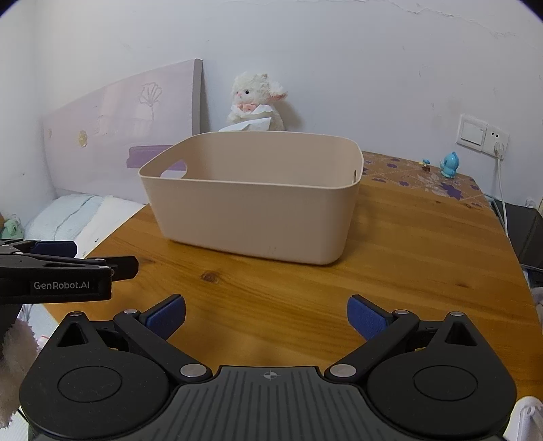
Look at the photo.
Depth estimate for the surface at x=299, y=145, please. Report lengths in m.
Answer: 0.410 m.
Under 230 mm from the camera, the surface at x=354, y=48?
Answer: No.
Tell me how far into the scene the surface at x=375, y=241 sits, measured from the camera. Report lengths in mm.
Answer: 358 mm.
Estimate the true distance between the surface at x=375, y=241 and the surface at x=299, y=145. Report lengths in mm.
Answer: 203 mm.
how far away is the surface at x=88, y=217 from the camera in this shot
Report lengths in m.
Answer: 0.983 m.
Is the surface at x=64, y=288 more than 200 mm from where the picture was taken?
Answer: No.
